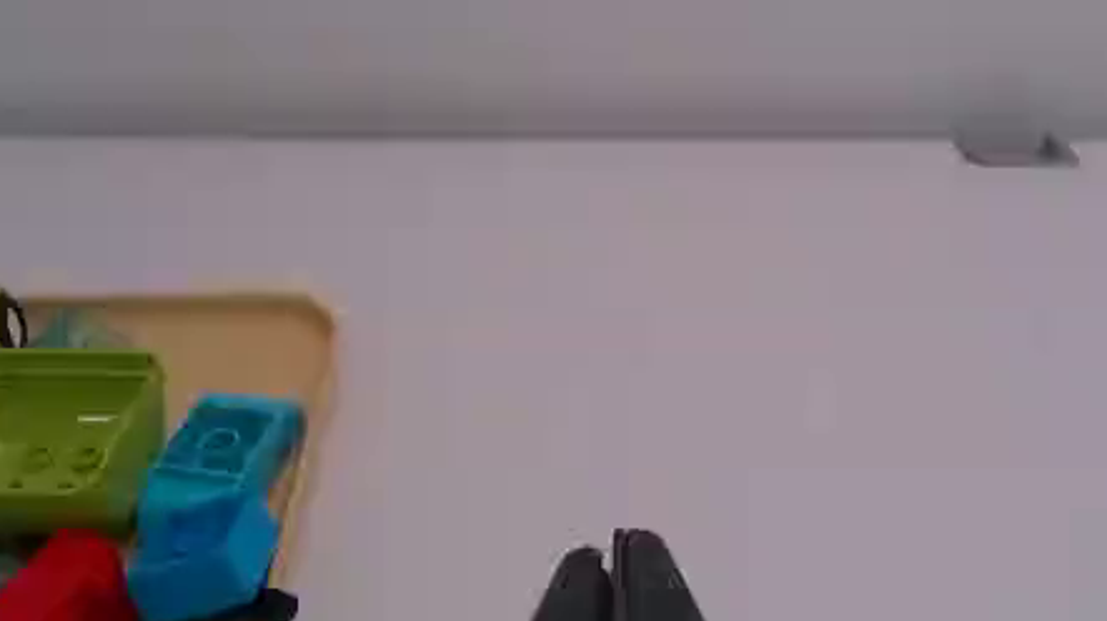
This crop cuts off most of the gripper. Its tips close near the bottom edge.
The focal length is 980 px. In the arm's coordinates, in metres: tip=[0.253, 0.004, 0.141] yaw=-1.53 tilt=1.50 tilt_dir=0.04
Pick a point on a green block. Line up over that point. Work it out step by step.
Green block: at (33, 441)
Spot straight below the gripper: below the image
Error right in the image ≈ -0.190 m
Error up in the image ≈ 0.178 m
Image right, in the arm's axes = (cos(yaw), sin(yaw)) = (cos(-1.53), sin(-1.53)) = (0.041, -0.999)
Image up, in the arm's axes = (-sin(yaw), cos(yaw)) = (0.999, 0.041)
Move = error right × image right + error up × image up = -0.190 × (0.041, -0.999) + 0.178 × (0.999, 0.041) = (0.170, 0.197) m
New position = tip + move = (0.253, 0.004) + (0.170, 0.197) = (0.423, 0.201) m
Length of the move = √(0.170² + 0.197²) = 0.260 m
Already lined up (within 0.02 m)? 0.260 ≥ 0.02, so no
